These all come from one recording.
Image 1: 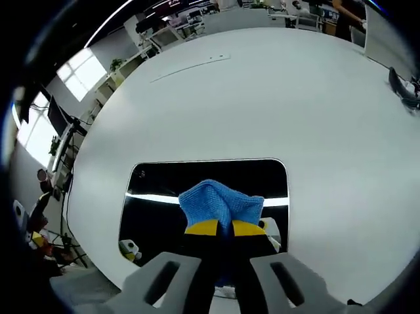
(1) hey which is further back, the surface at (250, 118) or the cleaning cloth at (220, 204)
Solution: The surface at (250, 118)
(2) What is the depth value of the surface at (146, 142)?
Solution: Approx. 23.1 cm
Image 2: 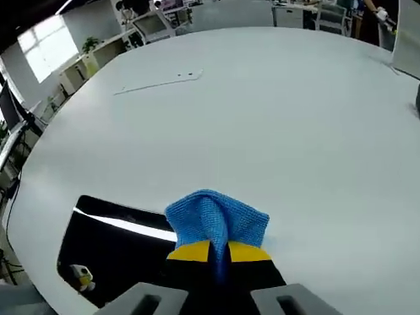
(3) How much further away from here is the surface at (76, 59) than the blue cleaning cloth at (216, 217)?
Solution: Approx. 283.6 cm
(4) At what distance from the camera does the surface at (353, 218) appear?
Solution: Approx. 15.2 cm
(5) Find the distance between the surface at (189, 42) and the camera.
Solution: Approx. 66.9 cm
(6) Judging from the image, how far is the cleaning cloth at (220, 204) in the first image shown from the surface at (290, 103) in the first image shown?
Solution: Approx. 18.5 cm
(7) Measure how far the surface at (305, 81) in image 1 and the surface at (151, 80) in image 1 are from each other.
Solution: Approx. 49.2 cm
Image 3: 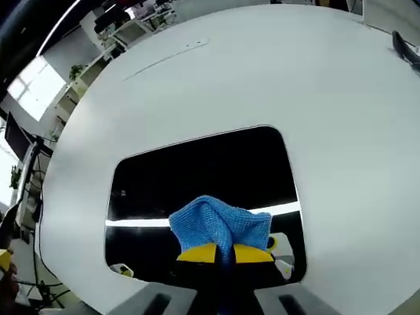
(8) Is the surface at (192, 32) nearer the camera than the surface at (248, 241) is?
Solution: No
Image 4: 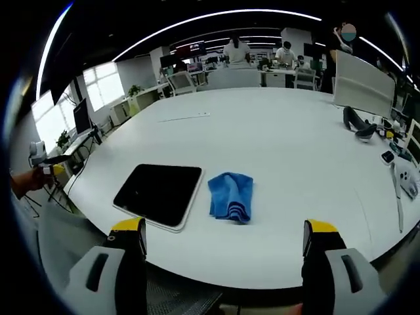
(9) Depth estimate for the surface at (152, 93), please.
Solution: Approx. 365.7 cm
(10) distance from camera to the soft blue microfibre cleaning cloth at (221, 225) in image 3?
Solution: Approx. 9.9 cm
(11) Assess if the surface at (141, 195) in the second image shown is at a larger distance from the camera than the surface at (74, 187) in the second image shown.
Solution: No
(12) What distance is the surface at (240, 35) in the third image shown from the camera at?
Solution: Approx. 33.8 cm
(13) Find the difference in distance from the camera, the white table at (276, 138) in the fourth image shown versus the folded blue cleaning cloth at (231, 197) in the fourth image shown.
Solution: Approx. 16.2 cm
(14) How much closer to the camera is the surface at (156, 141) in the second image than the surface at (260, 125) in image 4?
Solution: 16.3 cm
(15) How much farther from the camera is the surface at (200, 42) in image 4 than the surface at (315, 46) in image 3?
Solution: 191.2 cm
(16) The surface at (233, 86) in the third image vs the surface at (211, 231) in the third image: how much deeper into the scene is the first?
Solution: Approx. 12.5 cm
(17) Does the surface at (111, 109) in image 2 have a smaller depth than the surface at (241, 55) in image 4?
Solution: Yes
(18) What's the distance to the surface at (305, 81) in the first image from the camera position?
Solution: Approx. 20.1 cm
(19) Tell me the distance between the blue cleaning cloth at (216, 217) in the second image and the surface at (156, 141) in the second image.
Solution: Approx. 22.4 cm
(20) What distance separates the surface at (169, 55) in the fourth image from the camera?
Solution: Approx. 242.6 cm
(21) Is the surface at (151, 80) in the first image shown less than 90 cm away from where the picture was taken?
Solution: Yes
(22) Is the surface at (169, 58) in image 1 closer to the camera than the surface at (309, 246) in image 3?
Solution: No
